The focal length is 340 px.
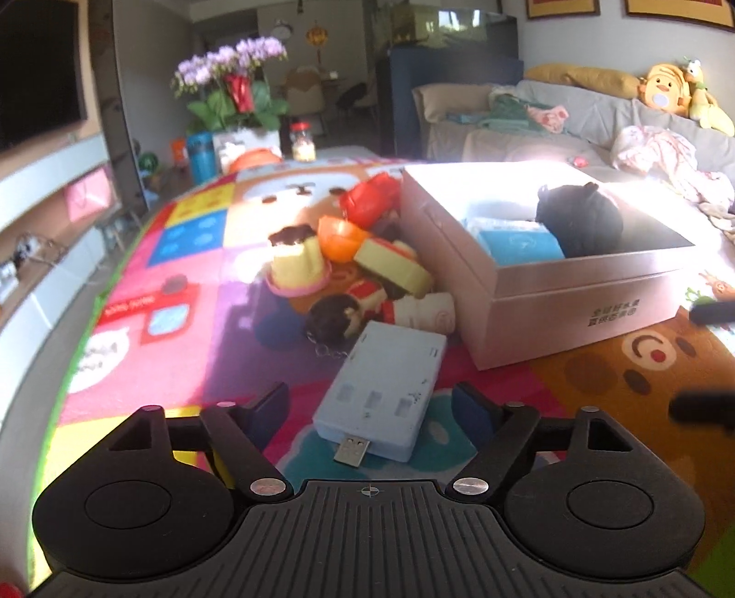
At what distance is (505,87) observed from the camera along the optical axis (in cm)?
164.0

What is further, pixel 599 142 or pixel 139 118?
pixel 139 118

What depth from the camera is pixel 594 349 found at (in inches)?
7.49

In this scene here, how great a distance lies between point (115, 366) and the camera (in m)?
0.20

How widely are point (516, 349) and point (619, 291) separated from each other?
3.16 inches

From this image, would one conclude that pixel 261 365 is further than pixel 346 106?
No

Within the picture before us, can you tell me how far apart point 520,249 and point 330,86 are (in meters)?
4.10

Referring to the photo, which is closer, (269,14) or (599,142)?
(599,142)

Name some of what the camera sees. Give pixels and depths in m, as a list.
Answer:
- pale blue charger (384, 391): 0.164 m
- toys (342, 241): 0.284 m
- bench (193, 359): 0.210 m

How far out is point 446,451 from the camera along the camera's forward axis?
151 mm

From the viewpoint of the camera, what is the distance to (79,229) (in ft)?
4.69

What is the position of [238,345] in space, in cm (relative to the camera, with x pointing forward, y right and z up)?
(22.1, -8.8, -2.8)

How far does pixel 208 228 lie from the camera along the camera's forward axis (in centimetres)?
36.4

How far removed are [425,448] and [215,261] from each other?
259 millimetres

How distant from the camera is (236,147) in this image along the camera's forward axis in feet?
2.96

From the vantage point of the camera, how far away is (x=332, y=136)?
366.5 centimetres

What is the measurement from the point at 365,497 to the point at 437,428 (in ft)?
0.38

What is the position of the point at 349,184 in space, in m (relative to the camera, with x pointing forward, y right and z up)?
(0.434, -0.026, 0.156)
